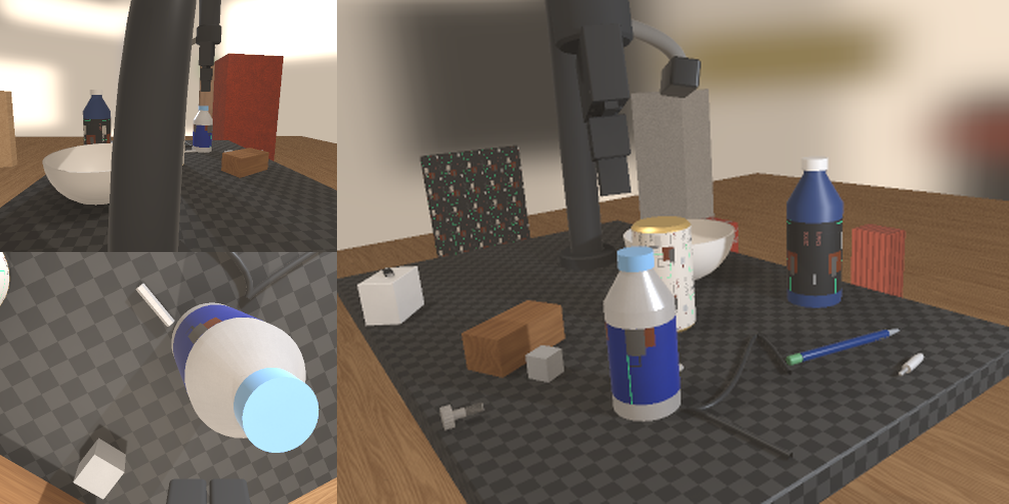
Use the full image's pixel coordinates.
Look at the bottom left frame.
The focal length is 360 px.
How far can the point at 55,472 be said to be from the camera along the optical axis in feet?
0.936

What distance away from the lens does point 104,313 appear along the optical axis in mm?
253

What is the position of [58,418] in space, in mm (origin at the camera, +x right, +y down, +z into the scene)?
(-78, 28, 273)

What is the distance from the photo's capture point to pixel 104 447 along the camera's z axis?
0.900ft

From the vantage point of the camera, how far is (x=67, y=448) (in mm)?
280

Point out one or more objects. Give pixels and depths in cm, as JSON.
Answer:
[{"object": "bottle", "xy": [245, 377], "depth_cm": 14.5}, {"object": "cube", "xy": [100, 468], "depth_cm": 26.0}]

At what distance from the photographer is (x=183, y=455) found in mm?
290

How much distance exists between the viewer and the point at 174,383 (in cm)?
27.2

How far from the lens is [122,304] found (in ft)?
0.826

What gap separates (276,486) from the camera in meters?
0.305
